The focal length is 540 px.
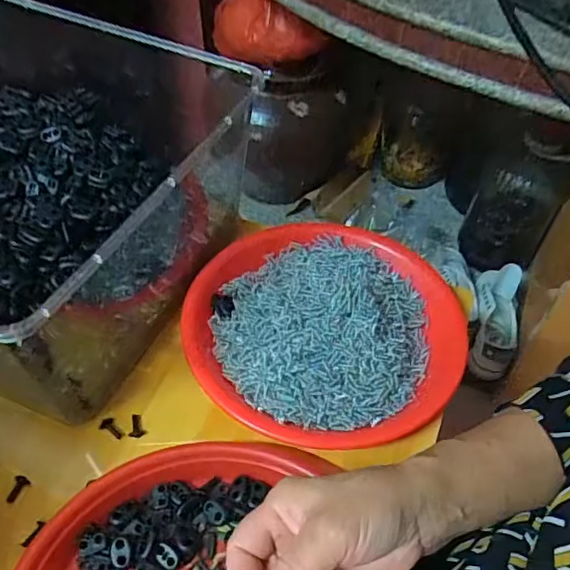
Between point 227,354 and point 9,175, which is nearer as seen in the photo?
point 227,354

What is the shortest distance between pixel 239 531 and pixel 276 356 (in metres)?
0.154

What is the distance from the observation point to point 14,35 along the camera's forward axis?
0.558 metres

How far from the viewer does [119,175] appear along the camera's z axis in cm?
51.4

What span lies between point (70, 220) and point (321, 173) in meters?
0.887

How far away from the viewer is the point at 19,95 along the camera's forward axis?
1.808ft

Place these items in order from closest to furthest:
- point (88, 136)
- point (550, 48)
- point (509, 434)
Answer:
point (509, 434) < point (88, 136) < point (550, 48)

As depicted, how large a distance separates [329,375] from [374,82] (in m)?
0.920

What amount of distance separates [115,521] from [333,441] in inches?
6.27

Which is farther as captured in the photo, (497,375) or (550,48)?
(497,375)

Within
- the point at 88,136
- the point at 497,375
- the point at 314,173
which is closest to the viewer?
the point at 88,136

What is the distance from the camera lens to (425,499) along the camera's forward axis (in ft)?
0.904

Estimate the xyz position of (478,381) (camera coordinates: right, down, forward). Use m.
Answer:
(0.368, 0.187, 1.006)

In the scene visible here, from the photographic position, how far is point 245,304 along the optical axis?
0.470m

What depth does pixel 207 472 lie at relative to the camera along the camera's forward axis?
1.222ft

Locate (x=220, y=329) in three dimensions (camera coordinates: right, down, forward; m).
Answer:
(-0.053, 0.040, 0.455)

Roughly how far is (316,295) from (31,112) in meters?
0.308

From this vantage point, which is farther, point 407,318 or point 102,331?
point 407,318

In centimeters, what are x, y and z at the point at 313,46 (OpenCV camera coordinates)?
(5.3, -40.8, 106.1)

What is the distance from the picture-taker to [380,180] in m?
1.471

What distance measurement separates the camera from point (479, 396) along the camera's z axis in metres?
1.008

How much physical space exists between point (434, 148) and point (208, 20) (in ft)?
1.898

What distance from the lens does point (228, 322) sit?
17.96 inches
